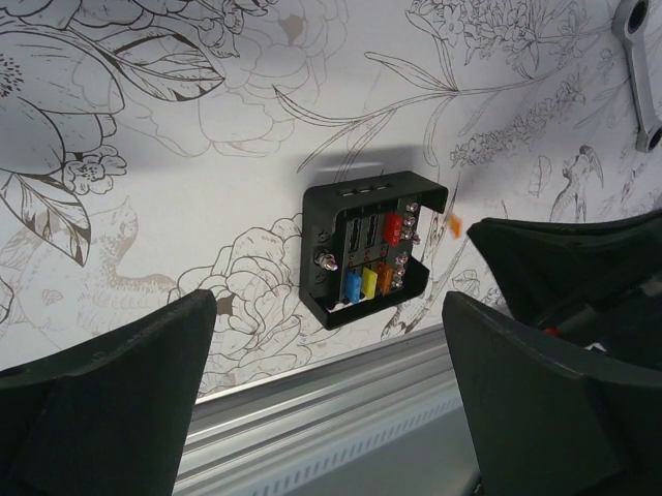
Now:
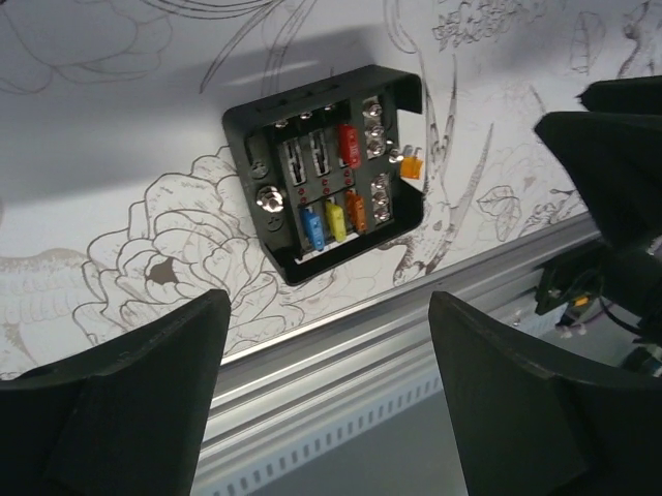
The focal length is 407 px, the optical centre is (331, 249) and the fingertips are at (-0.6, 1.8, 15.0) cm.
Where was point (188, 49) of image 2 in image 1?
[299, 142]
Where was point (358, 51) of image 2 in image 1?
[402, 160]
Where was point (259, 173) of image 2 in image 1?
[322, 238]
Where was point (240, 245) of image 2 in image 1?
[285, 290]
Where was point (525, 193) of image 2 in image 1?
[484, 278]
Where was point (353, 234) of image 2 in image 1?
[376, 294]
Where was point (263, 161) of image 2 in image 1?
[329, 230]
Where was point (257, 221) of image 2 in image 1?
[306, 274]
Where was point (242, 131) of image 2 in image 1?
[325, 207]
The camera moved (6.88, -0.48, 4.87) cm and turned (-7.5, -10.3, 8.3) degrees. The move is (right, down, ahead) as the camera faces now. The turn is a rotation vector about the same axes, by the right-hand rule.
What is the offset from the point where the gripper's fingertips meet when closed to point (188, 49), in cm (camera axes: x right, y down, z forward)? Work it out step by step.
In image 1: (299, 142)
Lens distortion: small
Without the rotation = (299, 142) rotated by (7.5, 10.3, -8.3) degrees = (353, 84)
Shift in x = 353 - 188 = 165 px
Pixels from centre = 353 - 331 = 22 px
Depth = (focal length * move right - pixels from centre * move ahead) / shift = (407 * 6.88 - 22 * 4.87) / 165 = (2800.16 - 107.14) / 165 = 2693.02 / 165 = 16.3 cm
Right of the camera = (x - centre x) * depth / focal length = (188 - 331) * 16.3 / 407 = -5.7 cm
Down from the camera = (y - centre y) * depth / focal length = (49 - 249) * 16.3 / 407 = -8.0 cm
Offset = (right, down, depth) - fingertips = (-5.7, -8.0, 16.3) - (-0.6, 1.8, 15.0) = (-5.1, -9.8, 1.3) cm
Between the fingers? no
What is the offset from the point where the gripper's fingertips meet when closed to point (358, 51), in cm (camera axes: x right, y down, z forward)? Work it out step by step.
In image 1: (402, 160)
Lens distortion: small
Without the rotation = (402, 160) rotated by (7.5, 10.3, -8.3) degrees = (466, 80)
Shift in x = 466 - 358 = 108 px
Pixels from centre = 466 - 331 = 135 px
Depth = (focal length * move right - pixels from centre * move ahead) / shift = (407 * 6.88 - 135 * 4.87) / 108 = (2800.16 - 657.45) / 108 = 2142.71 / 108 = 19.8 cm
Right of the camera: about 1.3 cm
Down from the camera: about -9.8 cm
Offset = (right, down, depth) - fingertips = (1.3, -9.8, 19.8) - (-0.6, 1.8, 15.0) = (1.9, -11.6, 4.8) cm
Between the fingers? no
